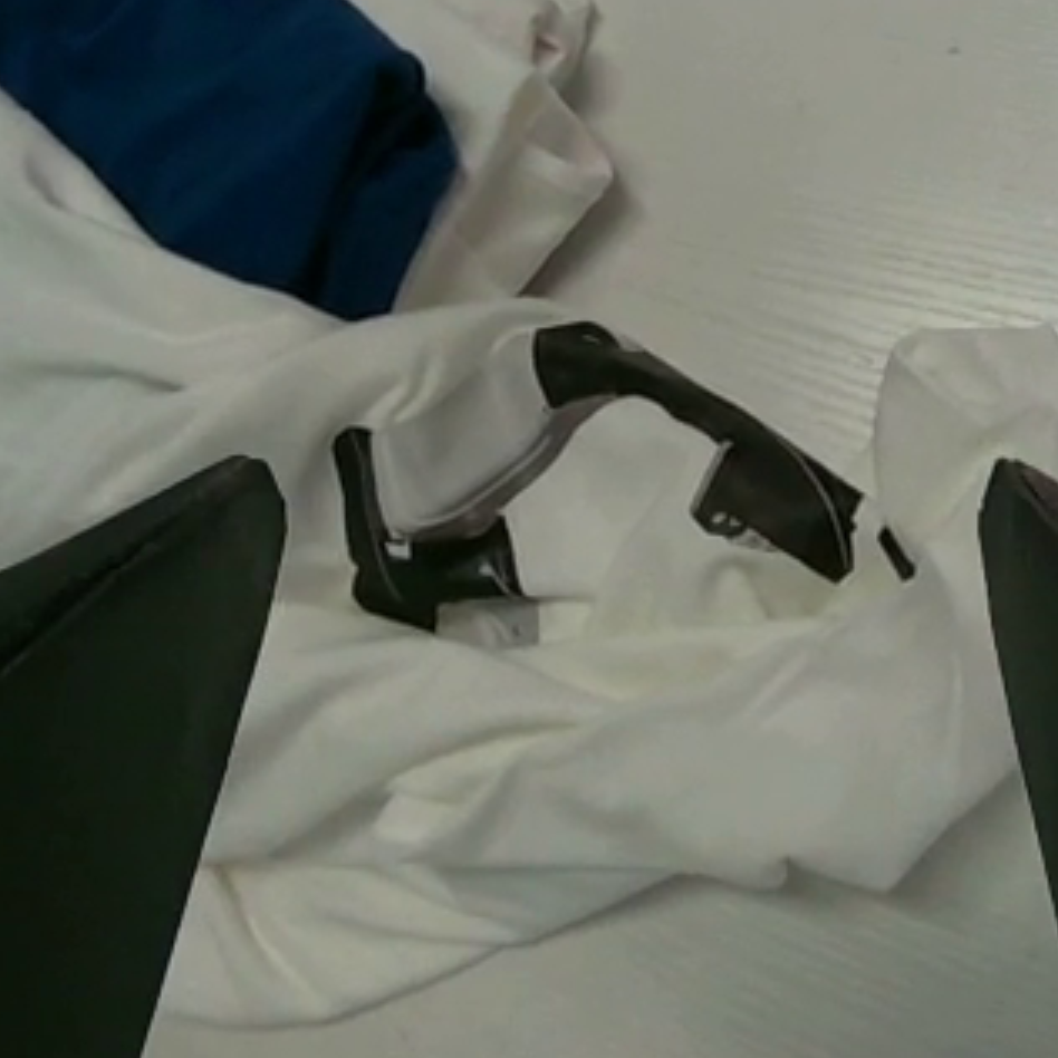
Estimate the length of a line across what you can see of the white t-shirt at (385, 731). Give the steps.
True span ≈ 23.7 cm
Endpoints: (317, 1019), (488, 306)
Apparent span = √((488 − 317)² + (1019 − 306)²) = 733 px
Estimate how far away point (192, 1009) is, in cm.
43.4
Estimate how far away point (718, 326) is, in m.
0.425
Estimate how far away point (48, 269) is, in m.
0.392
